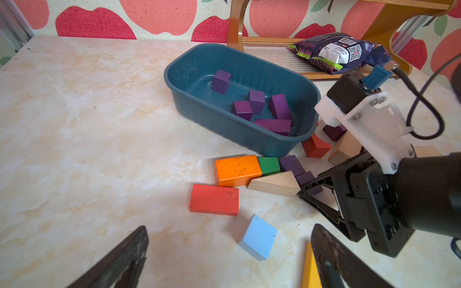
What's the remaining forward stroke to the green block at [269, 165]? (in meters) Approximately 0.133 m.
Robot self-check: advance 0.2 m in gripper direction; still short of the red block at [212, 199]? No.
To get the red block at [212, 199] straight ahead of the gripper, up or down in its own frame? Down.
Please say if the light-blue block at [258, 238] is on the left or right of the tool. Right.
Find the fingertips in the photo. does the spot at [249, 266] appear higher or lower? Lower.
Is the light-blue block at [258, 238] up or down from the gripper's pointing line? Down.
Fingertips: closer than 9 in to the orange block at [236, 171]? Yes.
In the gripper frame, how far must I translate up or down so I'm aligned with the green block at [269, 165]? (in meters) Down 0.048 m.
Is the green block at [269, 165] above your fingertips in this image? Yes.
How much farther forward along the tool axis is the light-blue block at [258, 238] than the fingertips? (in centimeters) Approximately 4.5 cm.
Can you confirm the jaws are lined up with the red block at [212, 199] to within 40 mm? No.
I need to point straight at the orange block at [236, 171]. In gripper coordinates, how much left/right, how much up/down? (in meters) Right 0.011 m, then down 0.040 m.
